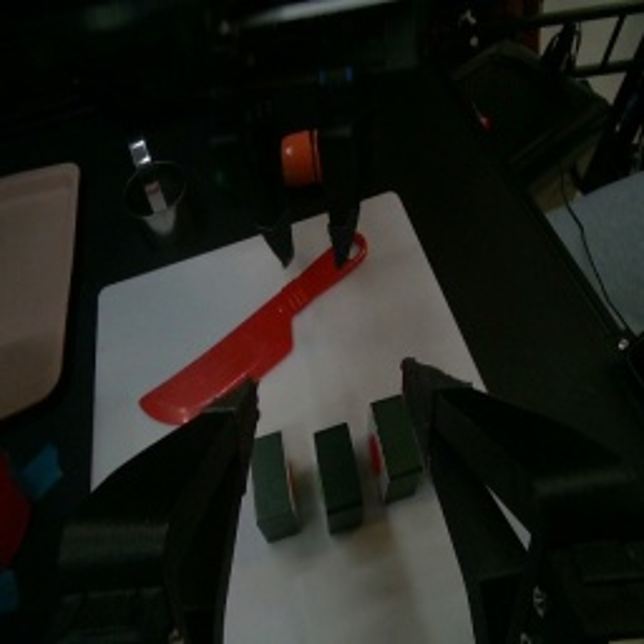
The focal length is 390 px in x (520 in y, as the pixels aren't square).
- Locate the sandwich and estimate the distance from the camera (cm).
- I don't see the sandwich anywhere in the frame.
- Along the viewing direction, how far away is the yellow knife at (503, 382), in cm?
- I can't find the yellow knife in this picture.
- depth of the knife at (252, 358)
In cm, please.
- Its depth is about 28.6 cm.
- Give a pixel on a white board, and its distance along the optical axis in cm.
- (189, 303), 31.2 cm
